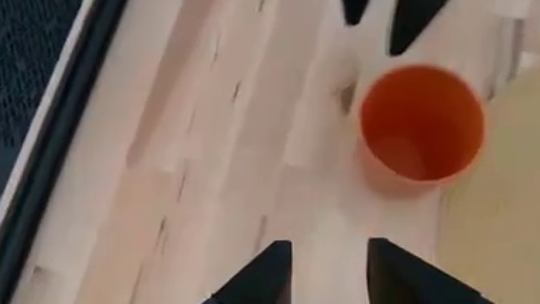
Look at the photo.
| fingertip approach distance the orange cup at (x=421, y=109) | 24.3 centimetres. |
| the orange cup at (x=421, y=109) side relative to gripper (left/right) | Right. |
